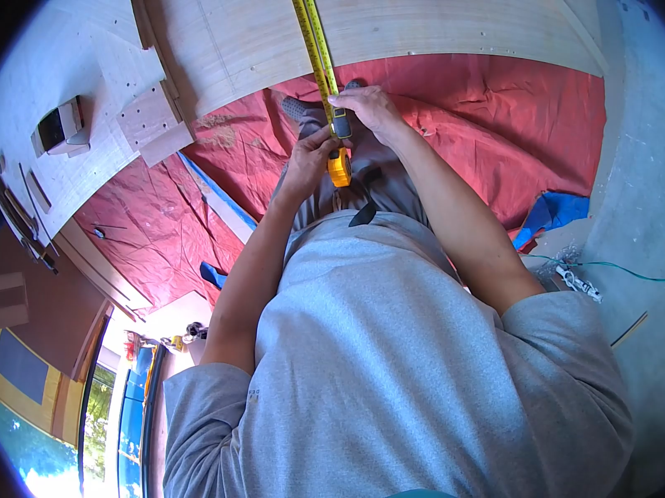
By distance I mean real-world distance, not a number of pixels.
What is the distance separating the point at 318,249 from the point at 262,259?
0.089 m

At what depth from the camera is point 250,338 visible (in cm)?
34.8

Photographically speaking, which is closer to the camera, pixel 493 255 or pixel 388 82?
pixel 493 255

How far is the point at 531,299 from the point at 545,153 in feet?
5.561

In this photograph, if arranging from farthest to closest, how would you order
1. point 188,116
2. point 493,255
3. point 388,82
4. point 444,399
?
point 388,82 > point 188,116 > point 493,255 > point 444,399

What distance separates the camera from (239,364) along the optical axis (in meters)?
0.286

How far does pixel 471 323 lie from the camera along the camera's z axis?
0.650 feet

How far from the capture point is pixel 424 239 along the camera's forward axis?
42.1 cm

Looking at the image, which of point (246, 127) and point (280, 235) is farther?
point (246, 127)

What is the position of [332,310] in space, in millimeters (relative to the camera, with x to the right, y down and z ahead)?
(0, 64, 261)

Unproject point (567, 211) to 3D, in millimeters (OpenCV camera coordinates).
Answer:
(2087, -365, 1551)

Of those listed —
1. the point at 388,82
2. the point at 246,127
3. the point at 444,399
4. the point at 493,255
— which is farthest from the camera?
the point at 246,127

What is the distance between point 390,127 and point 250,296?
337mm

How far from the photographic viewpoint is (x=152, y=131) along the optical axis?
0.376 meters

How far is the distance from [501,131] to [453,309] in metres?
1.470

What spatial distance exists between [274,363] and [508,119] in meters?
1.598

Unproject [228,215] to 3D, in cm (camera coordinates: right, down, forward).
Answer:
(-66.0, -21.2, 152.1)

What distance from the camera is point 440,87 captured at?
985 mm

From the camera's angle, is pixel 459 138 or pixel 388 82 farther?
pixel 459 138

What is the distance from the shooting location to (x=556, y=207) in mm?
1549

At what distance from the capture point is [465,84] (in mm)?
945

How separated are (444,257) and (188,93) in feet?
1.836

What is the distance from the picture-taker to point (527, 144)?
1166 mm
